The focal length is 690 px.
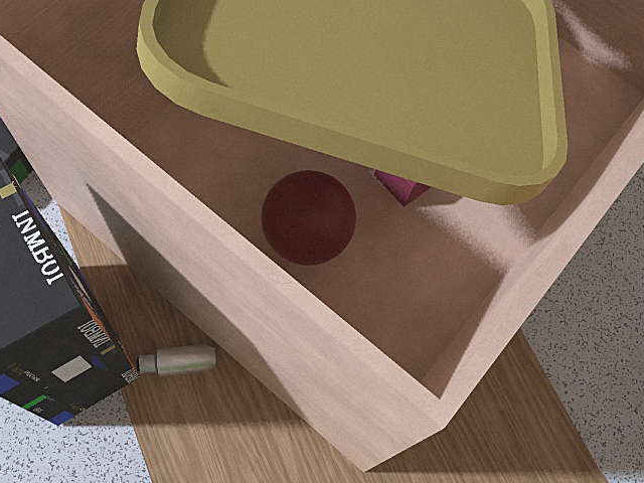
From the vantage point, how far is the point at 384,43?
36.4 cm

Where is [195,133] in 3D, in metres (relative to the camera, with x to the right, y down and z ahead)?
(-0.099, -0.085, 0.543)

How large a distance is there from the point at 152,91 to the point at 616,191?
34.6cm

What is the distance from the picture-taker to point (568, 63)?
59.7 centimetres

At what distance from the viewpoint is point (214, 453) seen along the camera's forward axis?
45.6 cm

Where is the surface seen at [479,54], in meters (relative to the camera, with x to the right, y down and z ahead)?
(0.086, -0.102, 0.383)

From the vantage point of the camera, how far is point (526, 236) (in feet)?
1.743

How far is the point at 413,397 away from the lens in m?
0.259

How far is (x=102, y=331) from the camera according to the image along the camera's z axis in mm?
359

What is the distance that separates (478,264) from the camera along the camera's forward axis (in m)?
0.519

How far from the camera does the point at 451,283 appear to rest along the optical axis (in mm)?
512

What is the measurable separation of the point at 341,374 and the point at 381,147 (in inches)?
3.99

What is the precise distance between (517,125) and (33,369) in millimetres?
277

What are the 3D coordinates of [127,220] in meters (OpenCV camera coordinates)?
(-0.107, -0.011, 0.380)

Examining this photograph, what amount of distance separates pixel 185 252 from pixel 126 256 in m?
0.155

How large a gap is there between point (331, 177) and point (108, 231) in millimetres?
153

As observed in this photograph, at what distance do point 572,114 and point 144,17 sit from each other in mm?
394

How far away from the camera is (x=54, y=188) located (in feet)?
1.552
